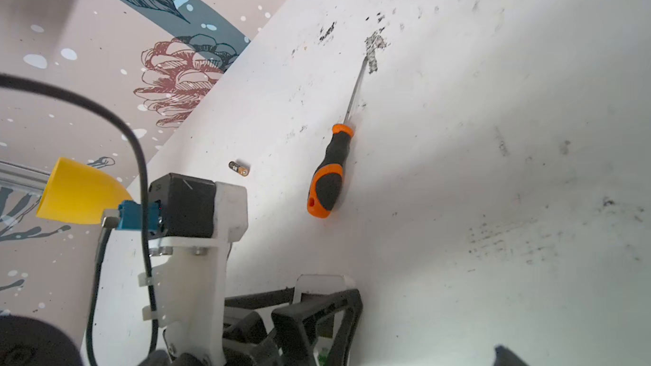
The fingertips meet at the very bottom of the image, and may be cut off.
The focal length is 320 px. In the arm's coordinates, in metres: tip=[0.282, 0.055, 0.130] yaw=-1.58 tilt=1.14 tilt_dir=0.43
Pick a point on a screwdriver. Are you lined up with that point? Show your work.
Screwdriver: pixel (326, 184)
Where the gripper would land, going straight down: (477, 364)
Error right in the image ≈ -0.088 m
Error up in the image ≈ 0.125 m
Image right, in the arm's axes = (cos(yaw), sin(yaw)) = (cos(-1.58), sin(-1.58)) = (-0.009, -1.000)
Image up, in the arm's axes = (-sin(yaw), cos(yaw)) = (1.000, -0.009)
Move = error right × image right + error up × image up = -0.088 × (-0.009, -1.000) + 0.125 × (1.000, -0.009) = (0.126, 0.087) m
Target = tip + move = (0.282, 0.055) + (0.126, 0.087) = (0.408, 0.142) m
Length of the move = √(0.126² + 0.087²) = 0.153 m
Lined up (within 0.02 m)? 0.153 ≥ 0.02, so no
